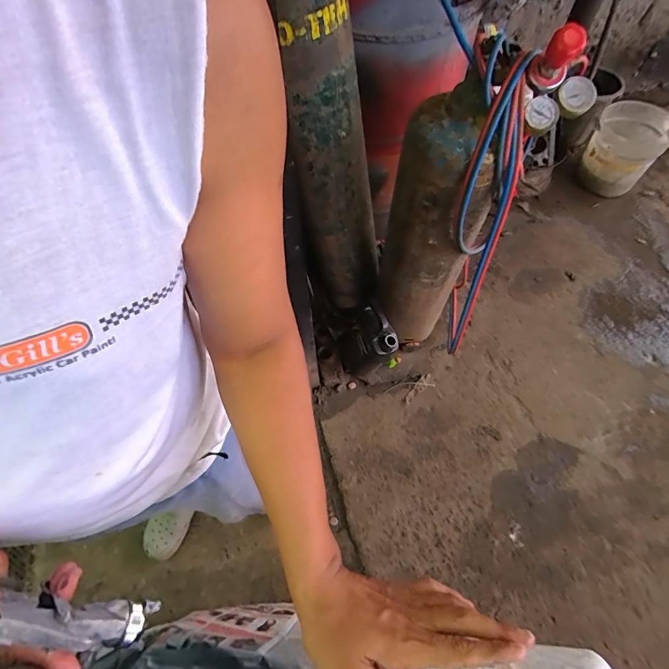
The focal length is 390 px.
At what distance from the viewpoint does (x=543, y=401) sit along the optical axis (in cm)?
141.5

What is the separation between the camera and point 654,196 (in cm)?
181.0

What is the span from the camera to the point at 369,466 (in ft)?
4.350

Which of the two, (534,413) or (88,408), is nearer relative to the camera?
(88,408)

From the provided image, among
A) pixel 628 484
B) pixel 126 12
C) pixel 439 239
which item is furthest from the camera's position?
pixel 628 484

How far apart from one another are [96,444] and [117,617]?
0.425 feet

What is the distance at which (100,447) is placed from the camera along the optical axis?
0.308 metres

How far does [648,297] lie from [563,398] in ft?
2.050

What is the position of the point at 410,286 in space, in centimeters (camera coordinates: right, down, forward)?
(22.7, -14.4, 117.7)

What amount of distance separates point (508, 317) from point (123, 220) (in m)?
1.586

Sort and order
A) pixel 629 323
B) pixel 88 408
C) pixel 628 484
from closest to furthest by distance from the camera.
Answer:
pixel 88 408, pixel 628 484, pixel 629 323

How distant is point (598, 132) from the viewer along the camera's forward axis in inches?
66.45

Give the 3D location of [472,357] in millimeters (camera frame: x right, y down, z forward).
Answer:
(529, 90, 1502)

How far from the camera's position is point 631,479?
1284 mm

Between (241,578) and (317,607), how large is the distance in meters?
1.014

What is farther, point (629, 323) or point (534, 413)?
point (629, 323)

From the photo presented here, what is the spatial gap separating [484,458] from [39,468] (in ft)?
4.312

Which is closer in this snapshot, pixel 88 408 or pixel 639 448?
pixel 88 408

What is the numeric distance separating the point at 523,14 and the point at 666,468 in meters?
1.962

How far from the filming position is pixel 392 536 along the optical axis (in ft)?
4.023

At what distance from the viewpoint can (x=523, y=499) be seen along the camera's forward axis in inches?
50.36

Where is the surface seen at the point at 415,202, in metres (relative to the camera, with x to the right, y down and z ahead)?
(0.196, -0.320, 0.950)

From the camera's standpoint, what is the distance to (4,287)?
0.182 meters
